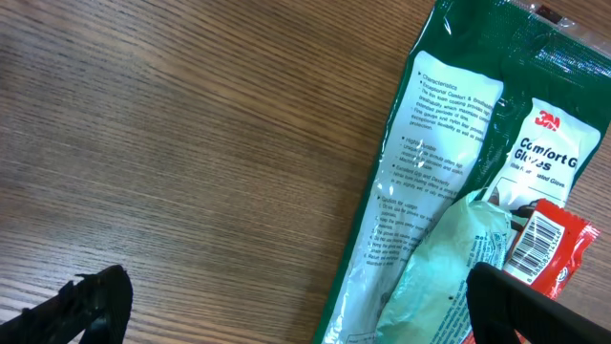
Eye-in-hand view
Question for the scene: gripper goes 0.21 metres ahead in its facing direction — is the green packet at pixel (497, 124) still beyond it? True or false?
False
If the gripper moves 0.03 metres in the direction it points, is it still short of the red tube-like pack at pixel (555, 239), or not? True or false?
True
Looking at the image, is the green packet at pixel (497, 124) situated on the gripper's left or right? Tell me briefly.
It's right for the green packet at pixel (497, 124).
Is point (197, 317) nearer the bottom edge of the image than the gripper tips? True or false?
True.
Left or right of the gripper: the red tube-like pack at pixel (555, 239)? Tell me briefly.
Confirmed: right.
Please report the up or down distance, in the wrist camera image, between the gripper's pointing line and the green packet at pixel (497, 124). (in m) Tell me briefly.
Should be 0.022 metres up.
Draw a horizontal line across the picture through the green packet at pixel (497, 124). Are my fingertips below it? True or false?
True.
